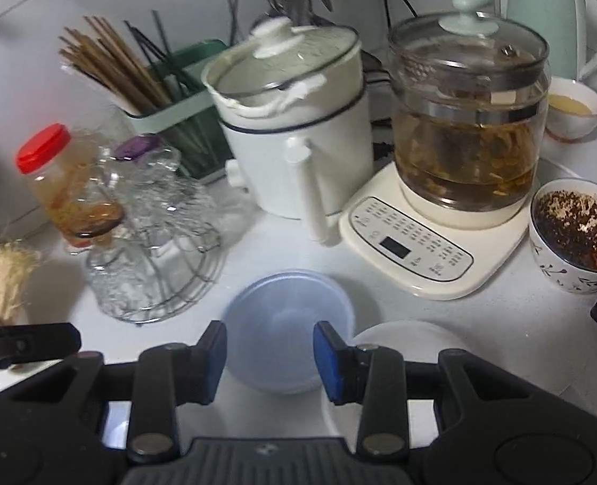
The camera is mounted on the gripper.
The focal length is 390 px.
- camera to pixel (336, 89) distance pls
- Somewhere near 0.353 meters.
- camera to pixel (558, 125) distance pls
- Somewhere near 0.445 meters.
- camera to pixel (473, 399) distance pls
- Somewhere near 0.068 meters.
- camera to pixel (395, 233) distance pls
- Somewhere near 0.380 meters.
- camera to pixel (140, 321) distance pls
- Somewhere near 0.408 meters.
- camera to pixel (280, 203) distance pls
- Somewhere near 0.456 meters.
